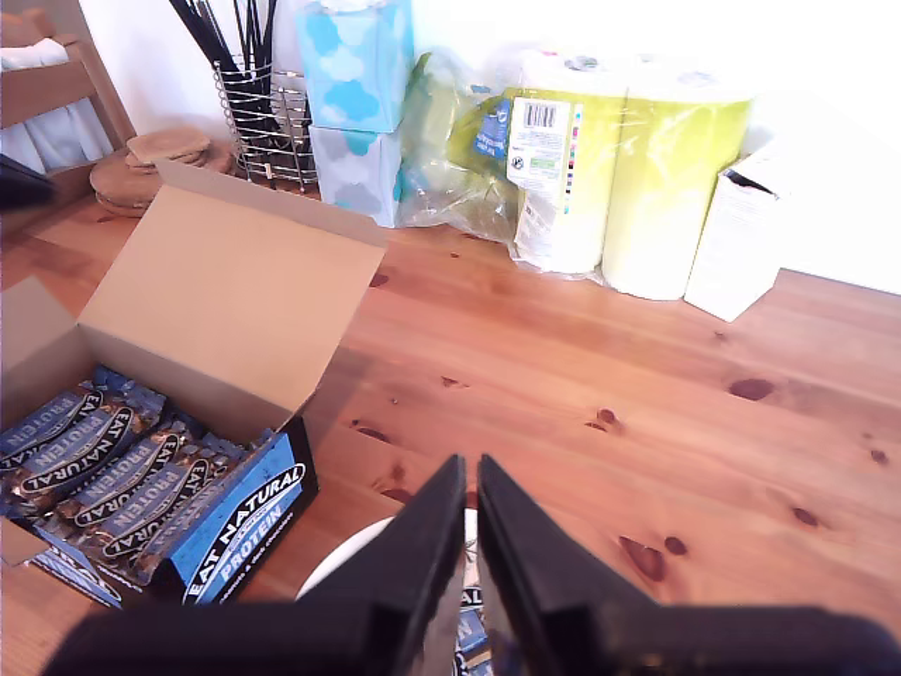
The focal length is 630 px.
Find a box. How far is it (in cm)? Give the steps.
Position in the image: (736, 266)
Opposite edges: (722, 317), (771, 144)
Size in pixels = sqrt((771 - 722)**2 + (317 - 144)**2) = 180 px
Actual size ~ 17.4 cm
Distance = focal length * actual size / size in pixels = 630 * 17.4 / 180 = 60.9 cm
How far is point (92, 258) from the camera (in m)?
0.773
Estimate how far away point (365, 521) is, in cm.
48.2
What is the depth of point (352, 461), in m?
0.527
